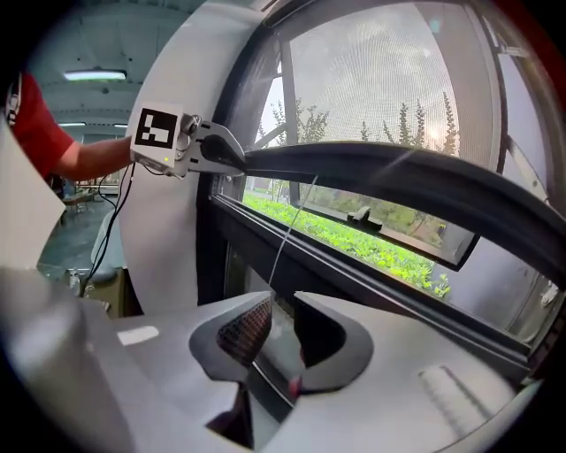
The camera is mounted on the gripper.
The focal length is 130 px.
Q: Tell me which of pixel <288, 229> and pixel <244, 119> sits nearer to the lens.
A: pixel <288, 229>
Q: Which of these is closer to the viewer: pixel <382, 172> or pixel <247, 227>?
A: pixel <382, 172>
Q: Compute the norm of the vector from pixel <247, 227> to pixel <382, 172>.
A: 20.6 centimetres
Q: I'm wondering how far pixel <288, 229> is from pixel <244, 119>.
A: 42.2 centimetres
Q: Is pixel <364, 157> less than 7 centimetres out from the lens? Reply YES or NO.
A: NO
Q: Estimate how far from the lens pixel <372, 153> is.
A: 9.0 centimetres
